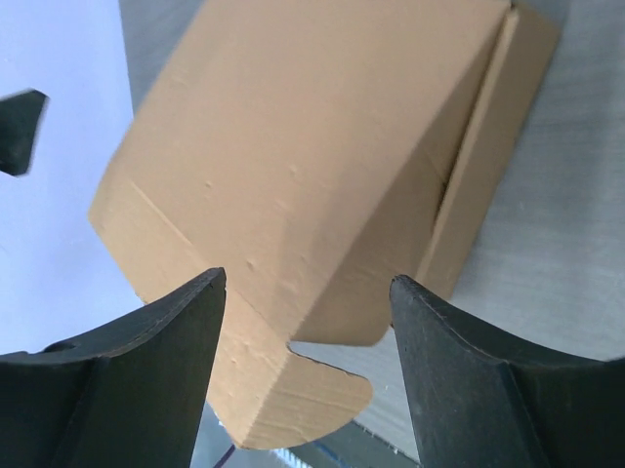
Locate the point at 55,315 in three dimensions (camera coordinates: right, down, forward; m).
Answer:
(-0.480, 0.152, 0.702)

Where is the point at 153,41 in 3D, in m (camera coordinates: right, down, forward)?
(-0.239, -0.287, 0.564)

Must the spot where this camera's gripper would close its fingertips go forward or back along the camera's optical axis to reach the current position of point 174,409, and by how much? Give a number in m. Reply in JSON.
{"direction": "back", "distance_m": 0.052}

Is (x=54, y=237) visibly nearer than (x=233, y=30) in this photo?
No

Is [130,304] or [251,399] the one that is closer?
[251,399]

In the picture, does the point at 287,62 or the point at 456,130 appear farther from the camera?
the point at 287,62

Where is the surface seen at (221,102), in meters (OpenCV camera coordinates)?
(-0.061, -0.086, 0.251)

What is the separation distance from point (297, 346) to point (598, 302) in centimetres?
17.0

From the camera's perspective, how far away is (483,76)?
0.17m

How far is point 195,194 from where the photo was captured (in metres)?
0.24

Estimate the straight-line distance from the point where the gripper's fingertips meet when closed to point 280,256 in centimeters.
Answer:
4.4

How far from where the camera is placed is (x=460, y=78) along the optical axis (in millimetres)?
167

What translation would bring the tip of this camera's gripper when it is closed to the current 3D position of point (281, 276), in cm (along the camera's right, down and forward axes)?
(-1.3, 0.3, 3.8)

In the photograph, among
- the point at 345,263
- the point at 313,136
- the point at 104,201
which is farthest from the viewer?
the point at 104,201

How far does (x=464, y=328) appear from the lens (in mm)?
90

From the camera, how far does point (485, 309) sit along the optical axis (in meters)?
0.26

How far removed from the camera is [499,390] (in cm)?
6.3

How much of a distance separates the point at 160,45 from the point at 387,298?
20.99 inches

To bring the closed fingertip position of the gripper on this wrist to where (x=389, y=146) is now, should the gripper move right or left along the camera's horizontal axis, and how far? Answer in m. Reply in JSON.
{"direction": "right", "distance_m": 0.037}

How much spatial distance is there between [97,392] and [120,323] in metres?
0.03

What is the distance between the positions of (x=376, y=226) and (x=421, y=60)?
0.262ft

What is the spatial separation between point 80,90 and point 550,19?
730 mm

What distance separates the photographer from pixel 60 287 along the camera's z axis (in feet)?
2.30

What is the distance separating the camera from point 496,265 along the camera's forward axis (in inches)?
9.80

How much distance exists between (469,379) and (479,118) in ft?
0.47

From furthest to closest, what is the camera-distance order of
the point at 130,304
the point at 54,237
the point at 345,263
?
the point at 130,304 → the point at 54,237 → the point at 345,263

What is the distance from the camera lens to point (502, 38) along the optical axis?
0.17 metres
